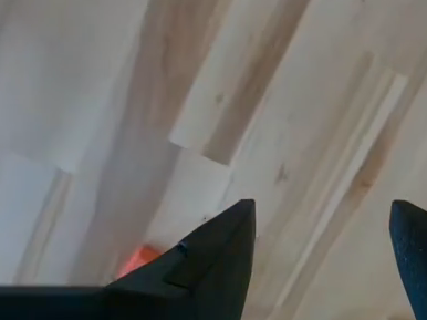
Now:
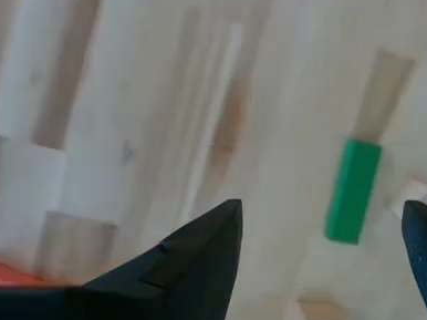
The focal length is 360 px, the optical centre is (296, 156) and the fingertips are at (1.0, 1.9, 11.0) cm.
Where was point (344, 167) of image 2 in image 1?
out of view
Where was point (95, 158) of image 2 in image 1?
[253, 176]
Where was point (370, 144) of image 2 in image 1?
out of view
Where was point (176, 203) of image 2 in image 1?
[311, 224]
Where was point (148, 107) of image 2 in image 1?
[308, 139]
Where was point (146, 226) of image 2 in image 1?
[281, 240]
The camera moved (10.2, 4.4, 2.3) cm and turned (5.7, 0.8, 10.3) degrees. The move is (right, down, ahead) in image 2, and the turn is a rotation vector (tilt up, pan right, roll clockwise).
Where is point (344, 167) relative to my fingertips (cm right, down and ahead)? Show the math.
In image 1: out of view, so can't triangulate
Estimated depth ≈ 26.4 cm
Right of the camera = (x − centre x) × depth ÷ focal length = (344 − 296) × 26.4 ÷ 360 = 3.5 cm
Down from the camera = (y − centre y) × depth ÷ focal length = (167 − 156) × 26.4 ÷ 360 = 0.8 cm
From the fingertips = (right, down, depth) − fingertips = (3.5, 0.8, 26.4) − (1.0, 1.9, 11.0) = (2.5, -1.1, 15.4) cm
Would the fingertips close on that exact spot? no
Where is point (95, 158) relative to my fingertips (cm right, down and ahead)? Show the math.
In image 1: (253, 176)
Lens distortion: small
Corrected for the turn = (253, 176) rotated by (-5.7, -0.8, -10.3) degrees = (255, 220)
Parallax in x = 255 − 95 = 160 px
Pixels from centre = 255 − 296 = -41 px
Depth = (focal length × move right − pixels from centre × move ahead) ÷ parallax = (360 × 10.2 − (-41) × 2.3) ÷ 160 = (3672 − (-94.3)) ÷ 160 = 3766.3 ÷ 160 = 23.5 cm
Right of the camera ≈ -13.3 cm
Down from the camera ≈ 0.2 cm
From the fingertips = (right, down, depth) − fingertips = (-13.3, 0.2, 23.5) − (1.0, 1.9, 11.0) = (-14.3, -1.7, 12.5) cm
Would the fingertips close on that exact spot? no
